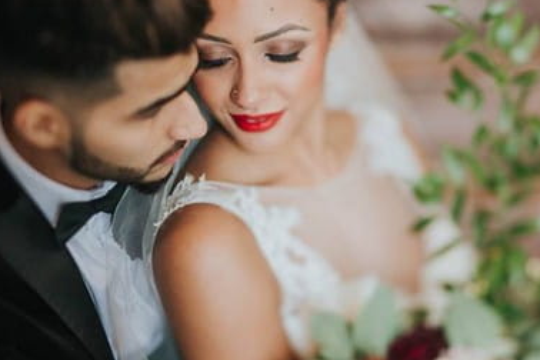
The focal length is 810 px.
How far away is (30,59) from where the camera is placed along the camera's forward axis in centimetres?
70

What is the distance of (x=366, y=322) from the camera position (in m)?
1.03

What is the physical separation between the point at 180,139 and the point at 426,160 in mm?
803

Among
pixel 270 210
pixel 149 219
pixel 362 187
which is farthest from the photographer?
pixel 362 187

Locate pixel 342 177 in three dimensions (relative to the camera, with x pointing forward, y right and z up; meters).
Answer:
(1.33, 0.12, 0.00)

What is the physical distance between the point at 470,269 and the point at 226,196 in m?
0.54

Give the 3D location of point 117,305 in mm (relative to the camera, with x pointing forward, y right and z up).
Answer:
(940, -175, -144)

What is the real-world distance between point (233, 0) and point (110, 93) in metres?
0.24

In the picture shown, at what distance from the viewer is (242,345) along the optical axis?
1057 mm

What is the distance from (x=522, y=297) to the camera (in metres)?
1.20

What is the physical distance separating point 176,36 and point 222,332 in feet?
1.45

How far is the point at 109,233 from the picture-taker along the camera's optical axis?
0.91 m

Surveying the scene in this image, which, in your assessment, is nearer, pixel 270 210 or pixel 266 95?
pixel 266 95

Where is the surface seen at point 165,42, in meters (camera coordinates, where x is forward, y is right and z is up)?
(0.72, -0.09, 0.12)

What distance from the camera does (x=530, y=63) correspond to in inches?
89.6

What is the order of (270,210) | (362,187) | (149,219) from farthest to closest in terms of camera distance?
(362,187)
(270,210)
(149,219)

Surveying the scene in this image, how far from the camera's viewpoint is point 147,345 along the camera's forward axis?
1.01 meters

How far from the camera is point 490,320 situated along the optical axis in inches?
38.0

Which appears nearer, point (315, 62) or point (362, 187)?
point (315, 62)

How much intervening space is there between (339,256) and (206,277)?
1.12ft

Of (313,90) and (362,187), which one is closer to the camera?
(313,90)

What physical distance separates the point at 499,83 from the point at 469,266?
44 cm

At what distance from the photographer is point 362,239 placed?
134cm
